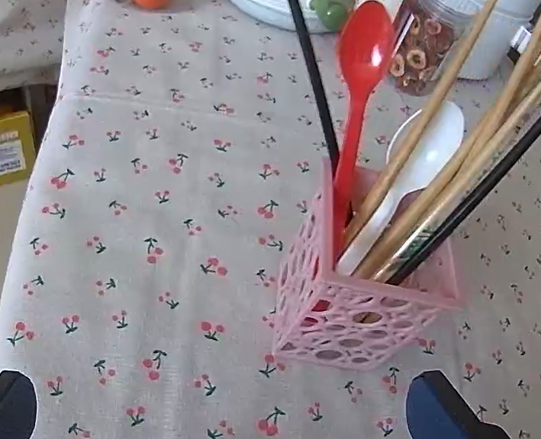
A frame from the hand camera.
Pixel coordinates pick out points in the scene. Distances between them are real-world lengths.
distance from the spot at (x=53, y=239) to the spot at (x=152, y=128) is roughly 4.9 inches
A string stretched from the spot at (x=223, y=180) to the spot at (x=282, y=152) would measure 2.4 inches.
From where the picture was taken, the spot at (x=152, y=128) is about 14.1 inches away.
